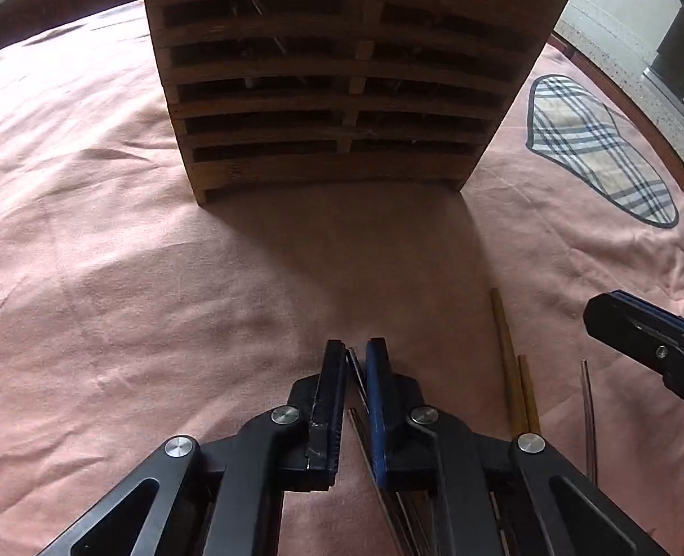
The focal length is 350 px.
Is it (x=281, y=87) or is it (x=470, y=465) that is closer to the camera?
(x=470, y=465)

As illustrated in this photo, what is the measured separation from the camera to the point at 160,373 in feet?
0.365

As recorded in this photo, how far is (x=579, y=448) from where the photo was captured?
114mm

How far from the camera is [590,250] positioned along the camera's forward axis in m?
0.171

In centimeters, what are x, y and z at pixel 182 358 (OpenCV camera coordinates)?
(-5.8, 3.0, 11.6)

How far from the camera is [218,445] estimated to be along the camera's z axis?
75 mm

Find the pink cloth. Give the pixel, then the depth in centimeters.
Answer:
(114, 314), 11.7 centimeters

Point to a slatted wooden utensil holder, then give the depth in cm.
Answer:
(345, 88), 11.2 cm

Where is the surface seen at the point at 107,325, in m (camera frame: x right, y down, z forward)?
(-0.092, 0.020, 0.114)

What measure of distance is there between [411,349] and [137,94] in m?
0.224

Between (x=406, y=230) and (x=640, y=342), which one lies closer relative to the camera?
(x=640, y=342)

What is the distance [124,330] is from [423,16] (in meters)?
0.156

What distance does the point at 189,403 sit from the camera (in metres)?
0.109

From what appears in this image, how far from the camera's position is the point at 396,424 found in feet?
0.258

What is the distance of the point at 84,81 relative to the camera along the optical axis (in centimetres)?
18.4

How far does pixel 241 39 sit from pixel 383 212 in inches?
3.90

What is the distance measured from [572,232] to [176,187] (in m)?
0.221

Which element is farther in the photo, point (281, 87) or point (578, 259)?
point (578, 259)

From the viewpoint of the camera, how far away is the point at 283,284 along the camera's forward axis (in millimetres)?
136
